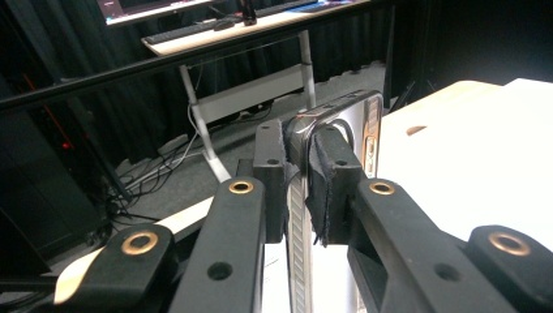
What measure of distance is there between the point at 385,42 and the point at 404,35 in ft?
4.34

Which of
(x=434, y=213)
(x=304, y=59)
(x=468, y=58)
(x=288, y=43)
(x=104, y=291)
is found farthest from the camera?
(x=288, y=43)

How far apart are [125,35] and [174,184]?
0.88m

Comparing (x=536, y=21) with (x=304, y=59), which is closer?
(x=536, y=21)

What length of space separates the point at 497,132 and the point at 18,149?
1.37 metres

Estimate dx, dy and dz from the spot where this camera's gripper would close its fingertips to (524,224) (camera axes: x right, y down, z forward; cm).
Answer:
(23.1, 6.4, 16.1)

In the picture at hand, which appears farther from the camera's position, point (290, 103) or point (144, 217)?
point (290, 103)

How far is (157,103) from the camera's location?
1868 millimetres

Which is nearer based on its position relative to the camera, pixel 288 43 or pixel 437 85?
pixel 437 85

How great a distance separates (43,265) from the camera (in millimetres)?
1181

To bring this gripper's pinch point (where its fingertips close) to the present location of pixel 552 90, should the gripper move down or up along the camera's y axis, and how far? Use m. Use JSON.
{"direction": "up", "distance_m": 0.113}

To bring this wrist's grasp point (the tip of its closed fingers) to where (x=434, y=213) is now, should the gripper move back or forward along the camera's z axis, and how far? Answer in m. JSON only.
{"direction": "forward", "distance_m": 0.190}

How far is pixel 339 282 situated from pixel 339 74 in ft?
8.27

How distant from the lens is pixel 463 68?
4.268 ft

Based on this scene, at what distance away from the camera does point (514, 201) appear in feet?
0.97

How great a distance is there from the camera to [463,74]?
1312mm

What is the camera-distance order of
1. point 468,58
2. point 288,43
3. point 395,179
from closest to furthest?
point 395,179, point 468,58, point 288,43

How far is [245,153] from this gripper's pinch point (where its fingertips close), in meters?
1.67

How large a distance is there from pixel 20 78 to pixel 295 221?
1363 mm

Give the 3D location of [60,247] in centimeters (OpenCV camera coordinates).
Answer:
(-93.2, 39.1, 121.4)

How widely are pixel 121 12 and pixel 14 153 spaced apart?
71.0cm

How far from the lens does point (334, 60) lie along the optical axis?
2.34 meters

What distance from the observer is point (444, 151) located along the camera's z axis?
38.5cm

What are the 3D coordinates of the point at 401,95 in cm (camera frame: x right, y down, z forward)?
(65.1, -31.8, 147.1)

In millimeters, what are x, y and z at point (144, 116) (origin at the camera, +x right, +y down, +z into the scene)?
(-850, -258, 1817)

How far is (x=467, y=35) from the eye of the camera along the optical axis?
48.31 inches

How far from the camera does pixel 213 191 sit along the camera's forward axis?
1.51 m
